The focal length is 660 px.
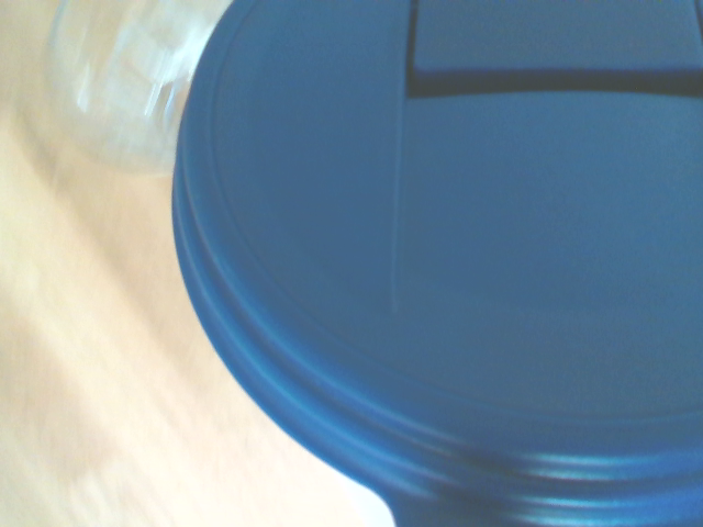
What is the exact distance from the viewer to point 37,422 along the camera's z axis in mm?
424

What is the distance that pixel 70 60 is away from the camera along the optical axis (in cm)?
40.5

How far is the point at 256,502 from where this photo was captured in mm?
434

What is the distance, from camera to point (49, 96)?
0.41m

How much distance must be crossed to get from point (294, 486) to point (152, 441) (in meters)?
0.10

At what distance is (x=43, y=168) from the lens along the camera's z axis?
412 millimetres

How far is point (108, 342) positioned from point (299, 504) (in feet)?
0.53

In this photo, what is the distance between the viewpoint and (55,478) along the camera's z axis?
0.43 meters

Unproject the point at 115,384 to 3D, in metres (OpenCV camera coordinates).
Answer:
(-0.150, 0.081, 0.426)

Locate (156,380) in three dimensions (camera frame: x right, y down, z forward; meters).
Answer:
(-0.126, 0.079, 0.429)

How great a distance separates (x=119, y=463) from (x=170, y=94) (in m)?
0.23

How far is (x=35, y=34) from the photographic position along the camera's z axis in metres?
0.41

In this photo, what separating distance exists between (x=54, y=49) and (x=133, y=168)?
0.08 meters

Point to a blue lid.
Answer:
(461, 253)

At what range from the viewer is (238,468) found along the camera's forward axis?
1.422 feet
